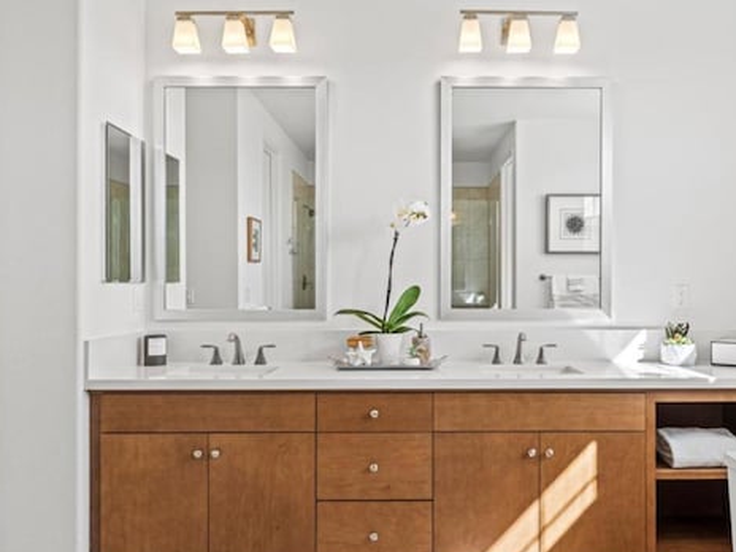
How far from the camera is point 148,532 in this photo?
2922mm

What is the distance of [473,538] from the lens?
288cm

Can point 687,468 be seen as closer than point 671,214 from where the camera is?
Yes

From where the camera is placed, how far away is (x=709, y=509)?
335cm

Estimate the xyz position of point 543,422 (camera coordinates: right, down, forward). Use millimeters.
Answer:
(633, 530, 2876)

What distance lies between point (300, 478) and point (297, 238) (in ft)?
3.58

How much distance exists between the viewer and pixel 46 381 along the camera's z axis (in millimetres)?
2890

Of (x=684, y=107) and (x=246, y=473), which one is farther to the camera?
(x=684, y=107)

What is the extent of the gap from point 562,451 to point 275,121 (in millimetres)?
1843

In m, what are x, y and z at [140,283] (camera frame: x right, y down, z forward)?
(-0.96, 0.03, 3.49)

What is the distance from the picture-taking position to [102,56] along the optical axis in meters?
3.13

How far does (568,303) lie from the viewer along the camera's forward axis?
11.4 ft

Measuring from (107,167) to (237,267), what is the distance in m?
0.69

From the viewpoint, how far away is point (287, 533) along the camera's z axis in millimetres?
2908

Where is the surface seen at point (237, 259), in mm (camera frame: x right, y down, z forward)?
(-565, -71, 3551)

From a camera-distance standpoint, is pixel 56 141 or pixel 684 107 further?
pixel 684 107

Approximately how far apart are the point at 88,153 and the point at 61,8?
50cm

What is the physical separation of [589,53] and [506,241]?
911 mm

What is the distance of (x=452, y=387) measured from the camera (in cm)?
288

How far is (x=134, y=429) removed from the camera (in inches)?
115

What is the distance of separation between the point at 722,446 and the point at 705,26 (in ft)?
6.01
